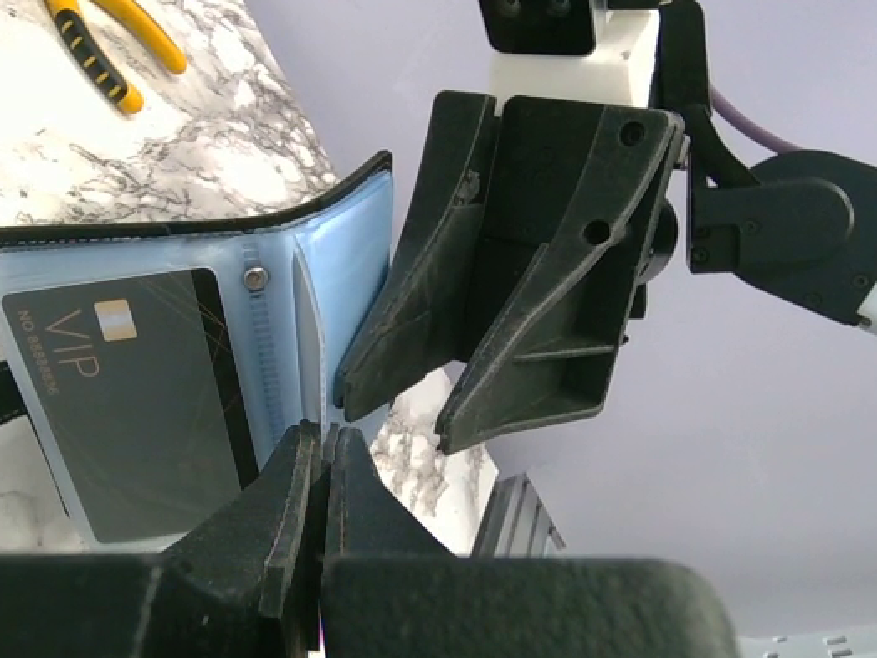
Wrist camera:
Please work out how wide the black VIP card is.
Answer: About 5.5 cm
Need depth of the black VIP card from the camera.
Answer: About 17.7 cm
